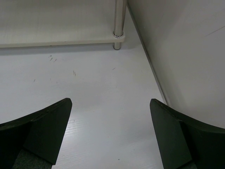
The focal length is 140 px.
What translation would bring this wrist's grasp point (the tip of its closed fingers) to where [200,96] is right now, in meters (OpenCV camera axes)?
(0.196, 0.010, 0.155)

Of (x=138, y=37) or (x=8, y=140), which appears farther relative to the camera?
(x=138, y=37)

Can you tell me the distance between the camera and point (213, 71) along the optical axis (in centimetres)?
25.6

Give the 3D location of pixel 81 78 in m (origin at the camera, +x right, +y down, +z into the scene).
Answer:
(-0.102, -0.015, 0.411)

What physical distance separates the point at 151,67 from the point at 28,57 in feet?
1.266

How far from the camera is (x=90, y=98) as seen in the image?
0.393 m

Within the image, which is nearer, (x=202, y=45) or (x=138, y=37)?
(x=202, y=45)

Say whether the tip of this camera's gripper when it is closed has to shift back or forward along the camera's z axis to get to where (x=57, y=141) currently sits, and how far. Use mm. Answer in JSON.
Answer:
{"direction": "back", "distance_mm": 33}

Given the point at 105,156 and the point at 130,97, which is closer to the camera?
the point at 105,156

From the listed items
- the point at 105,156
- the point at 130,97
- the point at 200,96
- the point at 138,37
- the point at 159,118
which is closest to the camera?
the point at 159,118

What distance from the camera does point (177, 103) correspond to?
0.400 metres

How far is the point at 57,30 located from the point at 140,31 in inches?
11.24

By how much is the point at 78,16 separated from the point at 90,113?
282 millimetres

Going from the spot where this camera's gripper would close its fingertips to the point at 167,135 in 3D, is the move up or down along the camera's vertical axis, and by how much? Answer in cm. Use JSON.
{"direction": "down", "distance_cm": 1.9}

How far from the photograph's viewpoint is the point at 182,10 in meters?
0.288

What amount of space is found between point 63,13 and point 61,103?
0.373 meters

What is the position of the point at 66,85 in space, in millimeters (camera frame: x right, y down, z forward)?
(-144, 5, 402)

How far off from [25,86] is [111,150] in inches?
11.90

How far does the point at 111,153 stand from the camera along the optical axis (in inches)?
13.86

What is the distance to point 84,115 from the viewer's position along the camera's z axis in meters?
0.378

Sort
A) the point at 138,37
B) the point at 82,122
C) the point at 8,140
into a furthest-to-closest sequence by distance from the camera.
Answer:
the point at 138,37 → the point at 82,122 → the point at 8,140

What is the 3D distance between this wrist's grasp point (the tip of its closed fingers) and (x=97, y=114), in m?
0.245

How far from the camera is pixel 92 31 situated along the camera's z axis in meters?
0.382

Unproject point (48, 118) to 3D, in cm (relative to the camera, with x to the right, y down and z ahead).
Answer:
(-4.9, 2.6, 10.0)

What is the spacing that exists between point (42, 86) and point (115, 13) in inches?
11.21

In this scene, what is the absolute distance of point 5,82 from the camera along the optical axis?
398mm

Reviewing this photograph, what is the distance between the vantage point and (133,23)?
482 mm
